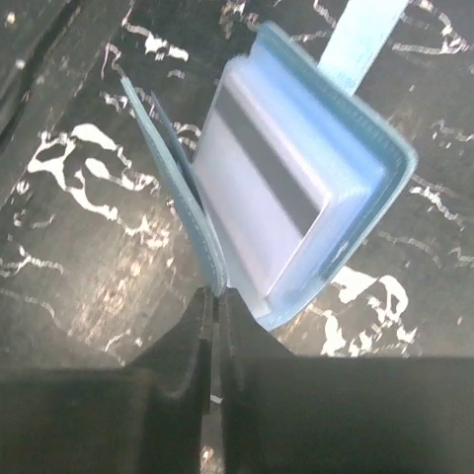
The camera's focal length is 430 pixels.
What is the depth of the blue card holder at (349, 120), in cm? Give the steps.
Real size ≈ 7.4 cm
Edge pixels: (185, 227), (319, 73)
Size in the image = √((319 − 185)² + (227 − 73)²) = 204 px
Distance from the camera = focal length × real size / size in the image = 430 × 7.4 / 204 = 15.6 cm
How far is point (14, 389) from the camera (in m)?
0.033
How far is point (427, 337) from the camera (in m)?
0.221
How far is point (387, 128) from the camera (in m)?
0.135
